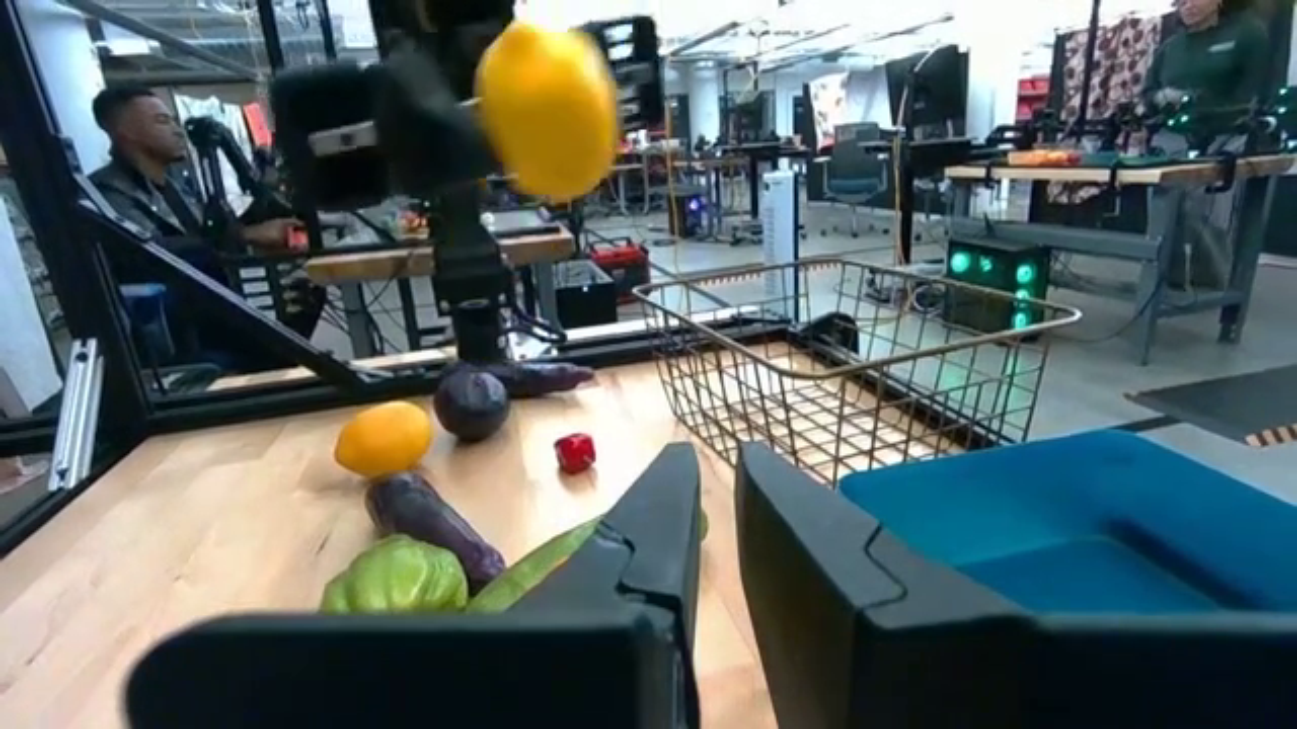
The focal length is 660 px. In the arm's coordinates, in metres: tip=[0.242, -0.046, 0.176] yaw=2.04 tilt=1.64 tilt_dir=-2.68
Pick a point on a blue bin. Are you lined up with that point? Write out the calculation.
Blue bin: at (1083, 519)
Going straight down, the gripper lands: below the image
Offset right in the image: about 0.234 m
Offset up in the image: about 0.243 m
Image right, in the arm's axes = (cos(yaw), sin(yaw)) = (cos(2.04), sin(2.04)) = (-0.452, 0.892)
Image up, in the arm's axes = (-sin(yaw), cos(yaw)) = (-0.892, -0.452)
Move = offset right * image right + offset up * image up = 0.234 * (-0.452, 0.892) + 0.243 * (-0.892, -0.452) = (-0.323, 0.099) m
Goal = tip + move = (0.242, -0.046) + (-0.323, 0.099) = (-0.081, 0.053) m
Distance to move = sqrt((-0.323)^2 + 0.099^2) = 0.338 m
Lined up (within 0.02 m)? 0.338 >= 0.02, so no
